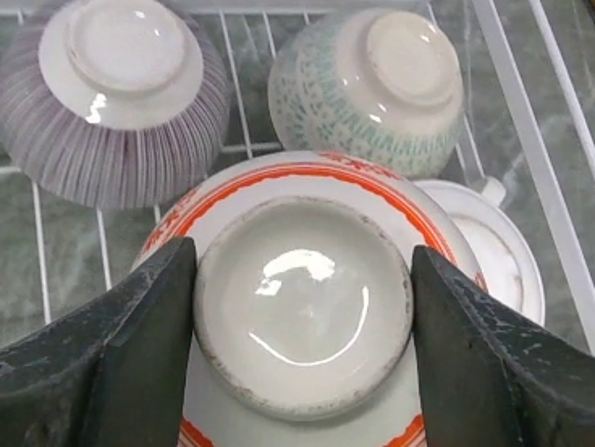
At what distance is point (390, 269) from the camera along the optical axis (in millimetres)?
143

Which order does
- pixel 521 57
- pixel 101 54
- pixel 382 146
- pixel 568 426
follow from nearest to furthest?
pixel 568 426 < pixel 101 54 < pixel 382 146 < pixel 521 57

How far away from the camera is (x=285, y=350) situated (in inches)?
5.47

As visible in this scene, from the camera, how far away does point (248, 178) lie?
0.165m

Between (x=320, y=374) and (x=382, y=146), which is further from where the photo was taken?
(x=382, y=146)

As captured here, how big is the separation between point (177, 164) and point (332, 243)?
0.522ft

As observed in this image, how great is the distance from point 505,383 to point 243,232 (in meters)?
0.076

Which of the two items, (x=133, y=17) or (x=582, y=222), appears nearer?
(x=133, y=17)

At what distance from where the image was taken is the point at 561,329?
1.376 feet

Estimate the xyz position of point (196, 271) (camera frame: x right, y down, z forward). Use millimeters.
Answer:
(-22, 10, 141)

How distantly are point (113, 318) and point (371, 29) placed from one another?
0.242 meters

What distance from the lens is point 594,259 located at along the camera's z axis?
450mm

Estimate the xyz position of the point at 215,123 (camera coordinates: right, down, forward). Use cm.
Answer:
(-3.8, -4.7, 29.8)

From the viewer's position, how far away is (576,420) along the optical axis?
5.7cm

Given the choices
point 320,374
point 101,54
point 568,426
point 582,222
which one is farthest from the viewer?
point 582,222

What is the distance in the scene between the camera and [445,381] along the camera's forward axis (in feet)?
0.370

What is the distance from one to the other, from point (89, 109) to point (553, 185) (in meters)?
0.226

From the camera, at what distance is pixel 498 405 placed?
81mm

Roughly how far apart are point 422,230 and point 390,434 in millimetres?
50

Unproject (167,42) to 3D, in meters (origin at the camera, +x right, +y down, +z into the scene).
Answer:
(-0.056, -0.078, 0.269)

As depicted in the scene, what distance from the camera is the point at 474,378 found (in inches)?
3.68

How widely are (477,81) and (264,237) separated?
36.6 cm

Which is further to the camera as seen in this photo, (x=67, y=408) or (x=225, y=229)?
(x=225, y=229)
